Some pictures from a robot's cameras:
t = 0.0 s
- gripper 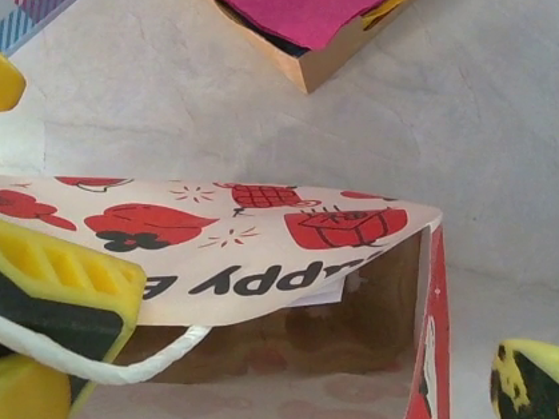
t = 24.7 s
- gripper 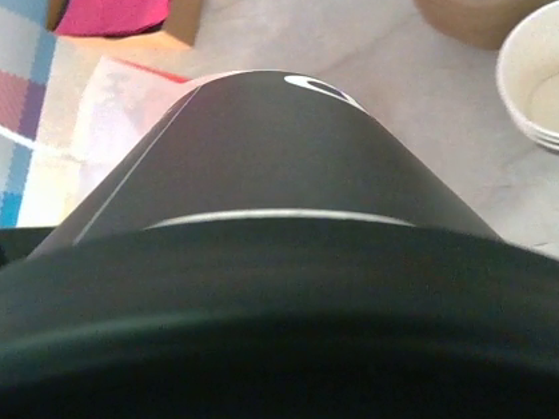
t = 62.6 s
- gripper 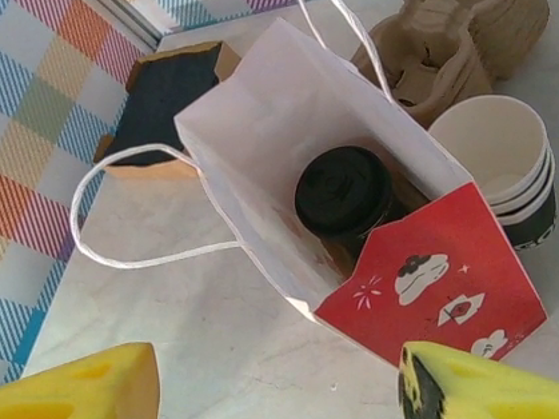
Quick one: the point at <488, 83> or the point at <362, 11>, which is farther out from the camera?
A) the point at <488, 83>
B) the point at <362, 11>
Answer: B
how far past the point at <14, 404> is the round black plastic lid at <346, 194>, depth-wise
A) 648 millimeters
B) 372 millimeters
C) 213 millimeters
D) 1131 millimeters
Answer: B
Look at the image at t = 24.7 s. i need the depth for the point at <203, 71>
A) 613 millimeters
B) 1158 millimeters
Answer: A
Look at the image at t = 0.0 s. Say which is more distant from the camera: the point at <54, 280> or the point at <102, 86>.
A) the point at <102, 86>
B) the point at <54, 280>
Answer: A
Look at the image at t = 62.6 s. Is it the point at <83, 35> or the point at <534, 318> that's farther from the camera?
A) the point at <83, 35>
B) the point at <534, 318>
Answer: A
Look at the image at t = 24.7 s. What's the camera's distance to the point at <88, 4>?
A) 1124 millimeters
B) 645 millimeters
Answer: B
